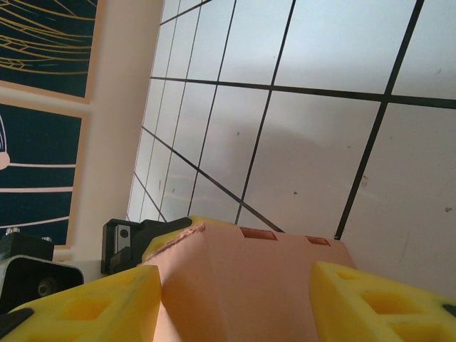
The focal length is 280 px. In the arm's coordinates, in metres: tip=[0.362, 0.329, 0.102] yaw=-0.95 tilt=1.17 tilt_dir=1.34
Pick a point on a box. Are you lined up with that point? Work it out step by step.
Box: pixel (235, 281)
Going straight down, the gripper lands at: (288, 274)
Offset right in the picture ≈ 0.006 m, ignoring height (the point only appears left of the landing spot because of the viewpoint)
Offset up in the picture ≈ 0.000 m
Picture right, in the arm's axes = (cos(yaw), sin(yaw)) = (cos(-0.95), sin(-0.95)) = (0.582, -0.813)
Picture up, in the arm's axes = (-sin(yaw), cos(yaw)) = (0.813, 0.582)
Move = offset right × picture right + offset up × picture up = 0.006 × (0.582, -0.813) + 0.000 × (0.813, 0.582) = (0.003, -0.005) m
New position = tip + move = (0.362, 0.329) + (0.003, -0.005) = (0.365, 0.324) m
Distance to move = √(0.003² + (-0.005)²) = 0.006 m
Lined up (within 0.02 m)? 0.006 < 0.02, so yes
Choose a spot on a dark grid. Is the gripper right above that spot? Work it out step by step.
Dark grid: pixel (387, 97)
Going straight down, the gripper lands at: (288, 274)
Offset right in the picture ≈ 0.020 m
Offset up in the picture ≈ 0.084 m
Picture right, in the arm's axes = (cos(yaw), sin(yaw)) = (cos(-0.95), sin(-0.95)) = (0.582, -0.813)
Picture up, in the arm's axes = (-sin(yaw), cos(yaw)) = (0.813, 0.582)
Move = offset right × picture right + offset up × picture up = 0.020 × (0.582, -0.813) + 0.084 × (0.813, 0.582) = (0.080, 0.033) m
New position = tip + move = (0.362, 0.329) + (0.080, 0.033) = (0.442, 0.362) m
Distance to move = √(0.080² + 0.033²) = 0.087 m
Lined up (within 0.02 m)? 0.087 ≥ 0.02, so no
